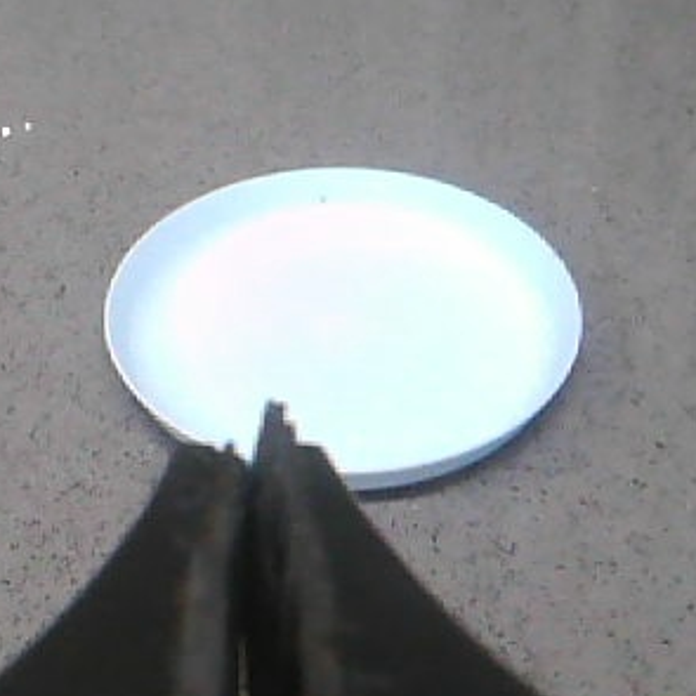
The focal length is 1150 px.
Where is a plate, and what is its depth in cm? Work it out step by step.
Location: (381, 303)
Edges: (126, 256), (561, 382)
Size in pixels = √((561 − 126)² + (382 − 256)²) = 453 px
Physical size ≈ 18.2 cm
Distance = focal length × physical size ÷ size in pixels = 1150 × 18.2 ÷ 453 = 46.2 cm
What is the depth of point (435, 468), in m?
0.39
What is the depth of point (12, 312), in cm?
48.6
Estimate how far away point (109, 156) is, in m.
0.58
